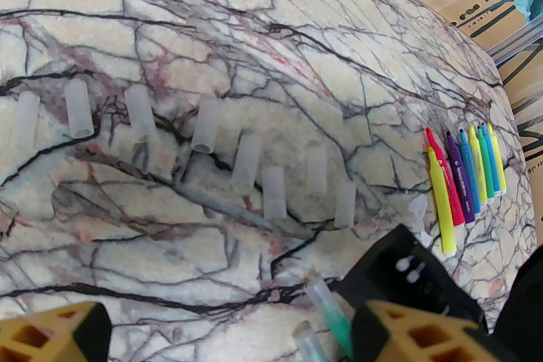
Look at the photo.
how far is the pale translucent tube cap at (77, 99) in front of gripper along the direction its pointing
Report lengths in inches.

around 5.2 in

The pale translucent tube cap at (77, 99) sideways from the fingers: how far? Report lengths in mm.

88 mm to the left

